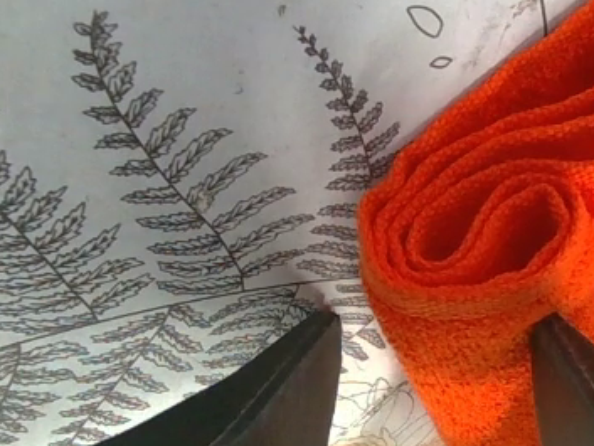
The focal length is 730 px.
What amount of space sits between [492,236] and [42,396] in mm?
80

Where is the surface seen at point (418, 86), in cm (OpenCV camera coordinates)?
(2.1, -2.3, 12.3)

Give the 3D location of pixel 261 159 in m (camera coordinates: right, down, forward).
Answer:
(-0.005, -0.010, 0.118)

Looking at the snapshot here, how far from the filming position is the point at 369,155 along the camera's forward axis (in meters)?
0.128

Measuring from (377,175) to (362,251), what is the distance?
1.4 centimetres

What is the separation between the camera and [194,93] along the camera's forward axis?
0.350 ft

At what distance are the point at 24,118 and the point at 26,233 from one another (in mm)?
18

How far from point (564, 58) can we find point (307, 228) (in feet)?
0.188

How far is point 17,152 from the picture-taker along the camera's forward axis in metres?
0.101

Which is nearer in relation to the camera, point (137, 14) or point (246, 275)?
point (137, 14)

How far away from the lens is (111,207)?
0.367 ft

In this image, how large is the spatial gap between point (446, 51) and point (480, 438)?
90mm

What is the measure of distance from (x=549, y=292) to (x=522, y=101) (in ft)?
0.118

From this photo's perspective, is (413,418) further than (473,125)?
Yes

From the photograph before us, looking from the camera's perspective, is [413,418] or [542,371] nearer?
[542,371]

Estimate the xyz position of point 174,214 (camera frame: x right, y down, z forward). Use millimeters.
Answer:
(-18, -1, 118)

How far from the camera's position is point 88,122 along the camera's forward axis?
103 mm

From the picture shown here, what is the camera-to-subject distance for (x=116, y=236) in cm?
11.6

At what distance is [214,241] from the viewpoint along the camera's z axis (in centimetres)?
12.4

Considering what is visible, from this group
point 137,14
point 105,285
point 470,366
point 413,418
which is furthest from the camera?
point 413,418

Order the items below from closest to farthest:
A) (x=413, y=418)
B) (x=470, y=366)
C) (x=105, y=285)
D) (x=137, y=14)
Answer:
(x=137, y=14) → (x=105, y=285) → (x=470, y=366) → (x=413, y=418)

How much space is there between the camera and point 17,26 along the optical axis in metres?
0.092

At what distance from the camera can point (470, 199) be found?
0.425ft
